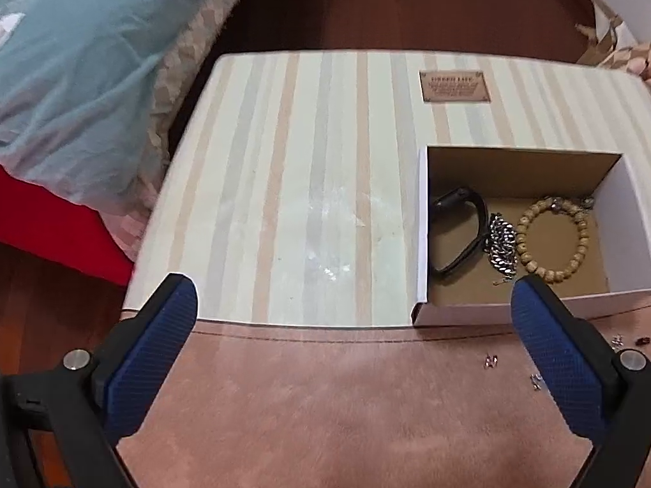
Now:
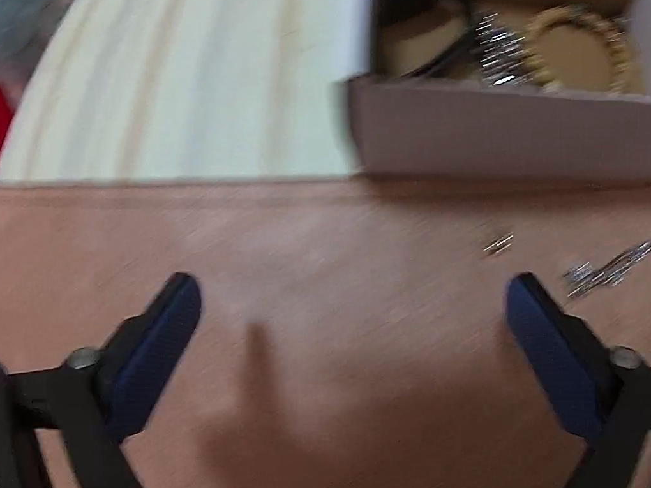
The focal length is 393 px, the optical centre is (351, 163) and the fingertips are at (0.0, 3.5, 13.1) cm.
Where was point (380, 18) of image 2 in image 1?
[429, 234]
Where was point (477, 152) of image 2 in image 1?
[483, 320]
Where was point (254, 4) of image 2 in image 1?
[337, 195]
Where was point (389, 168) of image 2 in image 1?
[429, 324]
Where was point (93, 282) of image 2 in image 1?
[236, 393]
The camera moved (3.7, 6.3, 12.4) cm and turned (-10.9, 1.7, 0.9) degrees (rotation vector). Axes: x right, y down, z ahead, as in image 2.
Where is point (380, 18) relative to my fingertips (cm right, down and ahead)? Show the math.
In image 1: (429, 234)
Lens distortion: small
Corrected for the turn = (429, 234) rotated by (10.9, -1.7, -0.9) degrees = (416, 157)
Parallax in y = 157 − 18 = 139 px
Pixels from centre = 157 − 163 = -6 px
Depth = (focal length × move down − pixels from centre × move ahead) ÷ parallax = (393 × 6.3 − (-6) × 12.4) ÷ 139 = (2475.9 − (-74.4)) ÷ 139 = 2550.3 ÷ 139 = 18.3 cm
Right of the camera ≈ 1.4 cm
Down from the camera ≈ -7.1 cm
Offset = (right, down, depth) − fingertips = (1.4, -7.1, 18.3) − (0.0, 3.5, 13.1) = (1.4, -10.6, 5.2) cm
Between the fingers? no
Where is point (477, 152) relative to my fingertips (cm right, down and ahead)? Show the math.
In image 1: (483, 320)
Lens distortion: too large to triangulate
Depth ≈ 14.4 cm
Right of the camera ≈ 4.8 cm
Down from the camera ≈ -0.4 cm
Offset = (right, down, depth) − fingertips = (4.8, -0.4, 14.4) − (0.0, 3.5, 13.1) = (4.8, -3.9, 1.3) cm
Between the fingers? no
